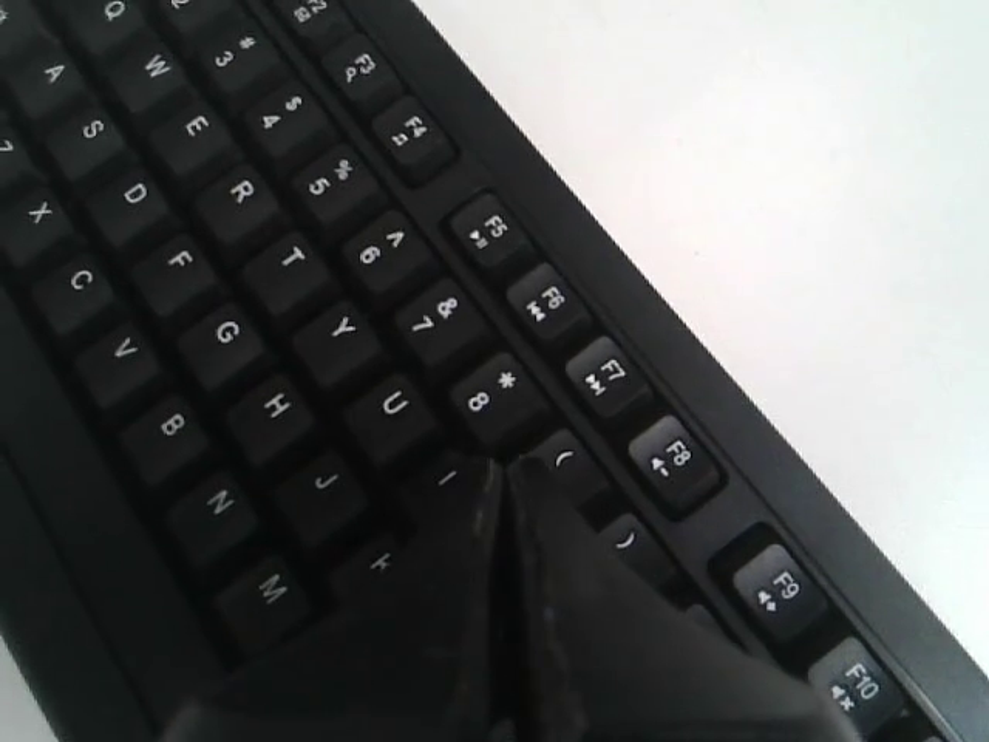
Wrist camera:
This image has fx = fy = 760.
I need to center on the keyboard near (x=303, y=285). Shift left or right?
left
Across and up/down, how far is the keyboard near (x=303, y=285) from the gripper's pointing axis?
left 0.039 m, then up 0.030 m
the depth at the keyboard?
roughly 0.154 m
